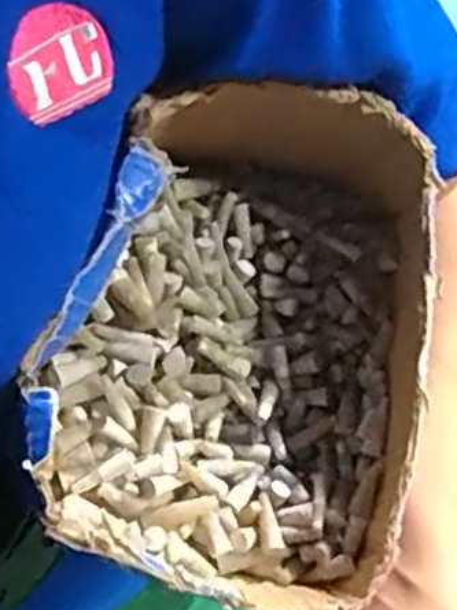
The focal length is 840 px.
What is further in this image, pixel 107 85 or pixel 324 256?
pixel 324 256

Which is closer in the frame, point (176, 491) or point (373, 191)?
point (176, 491)

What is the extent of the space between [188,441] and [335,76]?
0.132m

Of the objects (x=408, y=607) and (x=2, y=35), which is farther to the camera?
(x=408, y=607)

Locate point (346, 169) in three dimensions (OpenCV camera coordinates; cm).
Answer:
(4.5, -5.2, 32.2)

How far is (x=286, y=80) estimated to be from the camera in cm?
27.0

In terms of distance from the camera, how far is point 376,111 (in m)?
0.284

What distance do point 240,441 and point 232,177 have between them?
0.328 ft

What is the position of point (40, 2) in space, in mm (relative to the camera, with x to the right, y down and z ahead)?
(-47, -75, 212)

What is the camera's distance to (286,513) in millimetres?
285

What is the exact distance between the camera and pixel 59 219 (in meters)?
0.238

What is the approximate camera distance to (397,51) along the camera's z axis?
274 millimetres

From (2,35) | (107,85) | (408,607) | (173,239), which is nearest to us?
(2,35)

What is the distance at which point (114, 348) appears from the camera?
28.8 cm

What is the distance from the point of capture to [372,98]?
281 mm

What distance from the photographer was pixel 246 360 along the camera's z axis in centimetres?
30.3

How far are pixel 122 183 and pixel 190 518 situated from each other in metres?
0.114

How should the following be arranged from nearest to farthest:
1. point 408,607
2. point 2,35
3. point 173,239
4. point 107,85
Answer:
point 2,35 → point 107,85 → point 408,607 → point 173,239

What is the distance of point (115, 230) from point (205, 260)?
5.1 cm

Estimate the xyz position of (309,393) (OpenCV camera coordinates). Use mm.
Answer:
(30, 32, 304)

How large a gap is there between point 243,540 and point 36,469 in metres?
0.081

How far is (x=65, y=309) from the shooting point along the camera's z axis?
0.263 m
